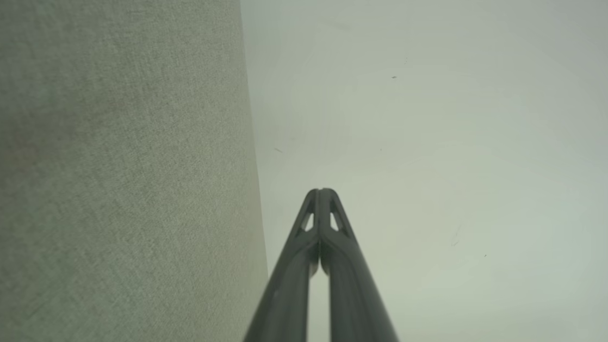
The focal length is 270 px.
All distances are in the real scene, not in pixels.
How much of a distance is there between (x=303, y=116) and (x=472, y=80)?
13.20 inches

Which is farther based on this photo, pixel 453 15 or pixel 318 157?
pixel 318 157

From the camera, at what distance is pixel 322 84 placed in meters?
0.537

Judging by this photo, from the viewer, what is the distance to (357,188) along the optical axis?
2.076 ft

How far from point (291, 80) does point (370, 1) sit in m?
0.203

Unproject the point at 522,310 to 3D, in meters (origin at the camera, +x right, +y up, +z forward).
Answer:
(0.601, -0.385, 0.679)

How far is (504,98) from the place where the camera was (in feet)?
1.545

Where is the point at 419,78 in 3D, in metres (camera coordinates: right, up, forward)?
(0.222, 0.181, 0.501)

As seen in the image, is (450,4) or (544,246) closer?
(450,4)

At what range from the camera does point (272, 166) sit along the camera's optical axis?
2.136 feet

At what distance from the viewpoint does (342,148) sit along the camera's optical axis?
597 millimetres

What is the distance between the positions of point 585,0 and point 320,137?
522 mm

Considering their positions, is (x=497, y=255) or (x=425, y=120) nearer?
(x=425, y=120)

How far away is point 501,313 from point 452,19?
0.767 metres

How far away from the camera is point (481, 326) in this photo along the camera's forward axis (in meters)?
0.721

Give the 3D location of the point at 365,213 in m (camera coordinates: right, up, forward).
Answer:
(0.151, -0.107, 0.650)

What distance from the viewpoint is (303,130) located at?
0.593 m

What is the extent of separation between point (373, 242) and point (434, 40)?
471 millimetres

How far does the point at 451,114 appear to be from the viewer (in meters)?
0.513

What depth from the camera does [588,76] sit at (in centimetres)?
43.1

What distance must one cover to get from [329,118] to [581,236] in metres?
0.655
